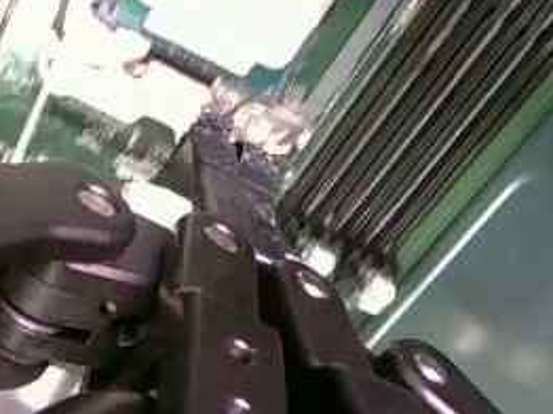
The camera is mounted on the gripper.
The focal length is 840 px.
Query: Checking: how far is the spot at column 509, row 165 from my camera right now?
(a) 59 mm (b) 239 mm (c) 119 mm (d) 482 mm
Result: (b)
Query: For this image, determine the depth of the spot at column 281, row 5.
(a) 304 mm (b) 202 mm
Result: (b)
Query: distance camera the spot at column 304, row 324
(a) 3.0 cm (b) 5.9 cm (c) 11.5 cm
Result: (c)
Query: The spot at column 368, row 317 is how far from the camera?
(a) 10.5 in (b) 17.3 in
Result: (a)
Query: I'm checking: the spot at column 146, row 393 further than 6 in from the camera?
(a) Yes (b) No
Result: (b)
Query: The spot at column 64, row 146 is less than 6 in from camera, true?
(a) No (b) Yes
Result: (a)
